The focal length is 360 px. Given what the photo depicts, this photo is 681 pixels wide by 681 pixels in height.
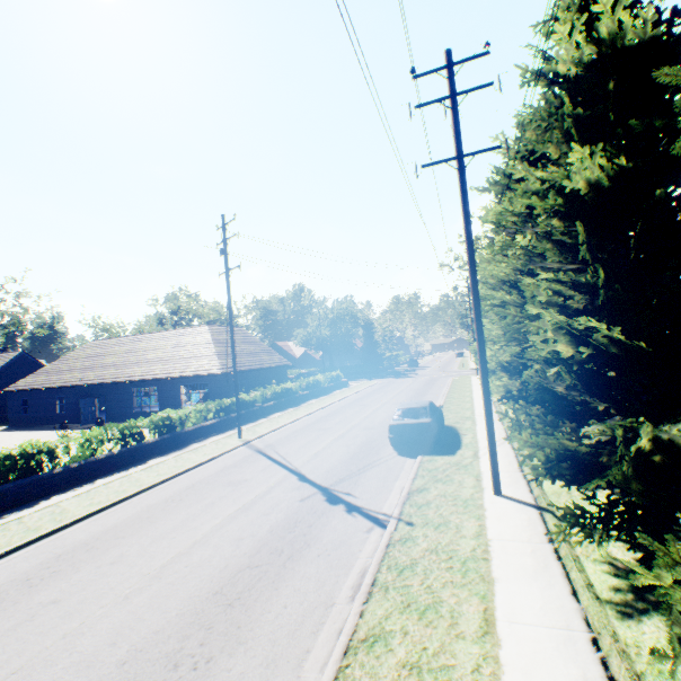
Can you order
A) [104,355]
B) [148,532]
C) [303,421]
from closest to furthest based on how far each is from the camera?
[148,532], [303,421], [104,355]

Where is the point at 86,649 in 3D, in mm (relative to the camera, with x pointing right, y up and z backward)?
(-3816, -4647, -5461)

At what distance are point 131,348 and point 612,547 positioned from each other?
37.0 metres

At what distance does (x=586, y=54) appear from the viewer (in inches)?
241

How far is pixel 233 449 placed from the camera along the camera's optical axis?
1714 cm

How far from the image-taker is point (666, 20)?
18.7 feet

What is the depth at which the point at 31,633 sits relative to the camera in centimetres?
593

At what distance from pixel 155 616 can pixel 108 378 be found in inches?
1176

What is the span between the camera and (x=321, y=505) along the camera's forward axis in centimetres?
989

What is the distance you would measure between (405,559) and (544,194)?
7484 mm

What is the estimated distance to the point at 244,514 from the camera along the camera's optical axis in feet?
32.0

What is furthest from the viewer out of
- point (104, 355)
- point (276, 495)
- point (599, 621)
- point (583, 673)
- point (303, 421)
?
point (104, 355)

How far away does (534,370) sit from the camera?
35.6ft

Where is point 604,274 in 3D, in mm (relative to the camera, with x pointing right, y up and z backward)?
(4511, 1122, -6169)

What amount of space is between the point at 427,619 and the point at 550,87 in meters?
9.35

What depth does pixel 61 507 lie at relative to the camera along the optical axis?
11.2 m

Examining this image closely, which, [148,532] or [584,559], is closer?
[584,559]

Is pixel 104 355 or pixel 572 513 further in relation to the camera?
pixel 104 355

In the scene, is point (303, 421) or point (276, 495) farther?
point (303, 421)

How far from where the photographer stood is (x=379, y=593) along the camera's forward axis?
599 centimetres

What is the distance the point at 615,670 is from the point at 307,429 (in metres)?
17.0

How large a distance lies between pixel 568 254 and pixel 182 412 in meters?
19.8

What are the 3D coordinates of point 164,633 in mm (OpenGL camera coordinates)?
(-2746, -4554, -5666)
